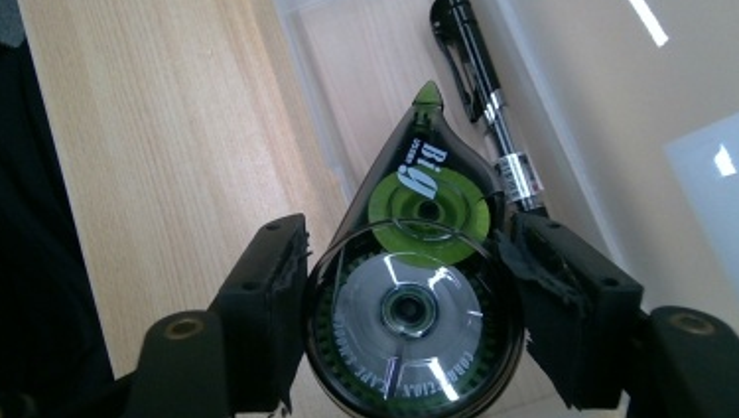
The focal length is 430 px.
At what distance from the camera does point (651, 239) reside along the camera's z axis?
0.470 feet

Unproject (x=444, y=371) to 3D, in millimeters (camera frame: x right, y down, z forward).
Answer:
(14, 31, 82)

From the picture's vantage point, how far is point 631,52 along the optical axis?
0.508ft

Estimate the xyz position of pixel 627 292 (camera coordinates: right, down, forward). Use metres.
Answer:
(0.041, 0.013, 0.067)

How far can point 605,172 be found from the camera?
0.488ft

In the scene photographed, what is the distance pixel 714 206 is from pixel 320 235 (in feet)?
0.386

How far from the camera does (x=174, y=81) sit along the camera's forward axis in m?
0.173

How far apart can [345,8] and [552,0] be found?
79 millimetres

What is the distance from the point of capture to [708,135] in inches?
4.33

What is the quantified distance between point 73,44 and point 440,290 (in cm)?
19.0

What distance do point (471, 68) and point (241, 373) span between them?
12.8cm

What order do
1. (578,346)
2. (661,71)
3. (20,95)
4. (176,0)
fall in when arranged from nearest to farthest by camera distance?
(578,346), (661,71), (176,0), (20,95)

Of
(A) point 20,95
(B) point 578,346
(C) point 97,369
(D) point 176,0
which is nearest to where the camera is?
(B) point 578,346

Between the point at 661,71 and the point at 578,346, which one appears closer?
the point at 578,346

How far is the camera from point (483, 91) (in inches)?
6.01

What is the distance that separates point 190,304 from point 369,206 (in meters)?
0.099

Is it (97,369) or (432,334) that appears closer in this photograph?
(432,334)

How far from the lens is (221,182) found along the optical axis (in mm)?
164

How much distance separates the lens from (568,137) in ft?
0.499

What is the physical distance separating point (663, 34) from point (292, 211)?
0.150 m

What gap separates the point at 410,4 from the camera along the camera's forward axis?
16.7cm

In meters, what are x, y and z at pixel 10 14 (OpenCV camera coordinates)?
(-0.798, -0.433, 0.959)

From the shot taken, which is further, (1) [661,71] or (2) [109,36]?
(2) [109,36]
